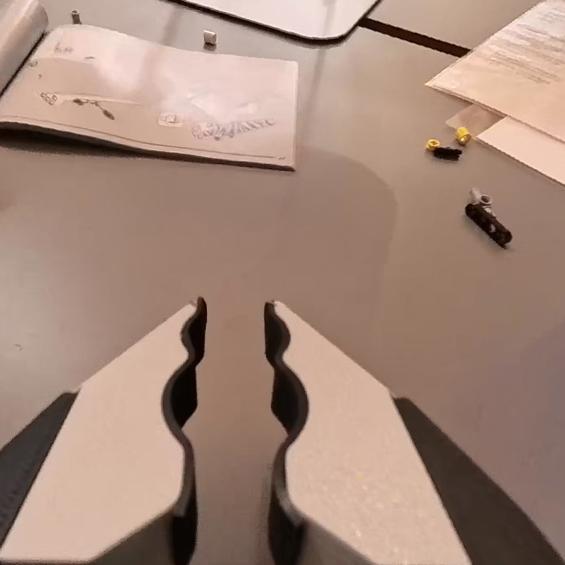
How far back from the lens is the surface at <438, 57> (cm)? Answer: The surface at <438, 57> sits about 40.8 cm away.
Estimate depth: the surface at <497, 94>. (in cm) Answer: It's 37.7 cm away.
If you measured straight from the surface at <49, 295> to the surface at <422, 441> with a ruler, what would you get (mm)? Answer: My estimate is 185 mm.
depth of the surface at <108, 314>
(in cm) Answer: About 20.4 cm.
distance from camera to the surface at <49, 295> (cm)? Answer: Close to 20.7 cm.
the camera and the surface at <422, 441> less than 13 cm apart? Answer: yes
